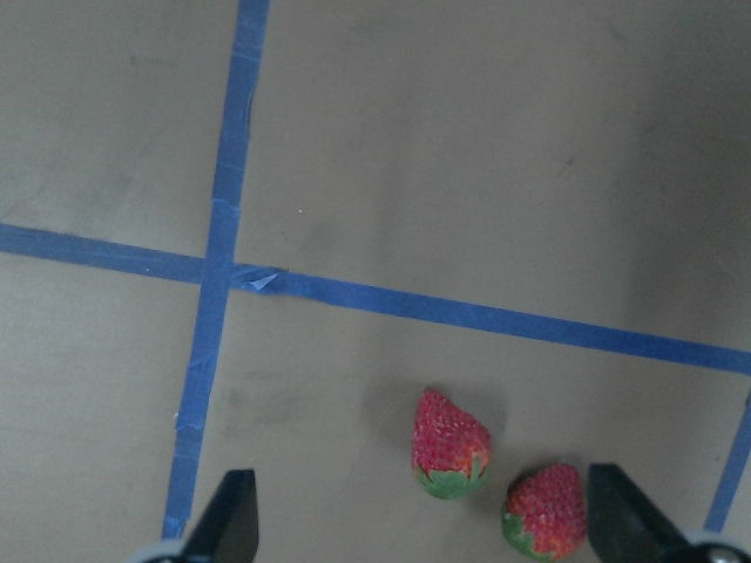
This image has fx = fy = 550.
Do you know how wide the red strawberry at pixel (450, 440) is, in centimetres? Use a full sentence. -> To grasp the red strawberry at pixel (450, 440), the gripper must open about 2.8 centimetres.
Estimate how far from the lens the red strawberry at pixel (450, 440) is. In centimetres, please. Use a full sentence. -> The distance from the camera to the red strawberry at pixel (450, 440) is 19.5 centimetres.
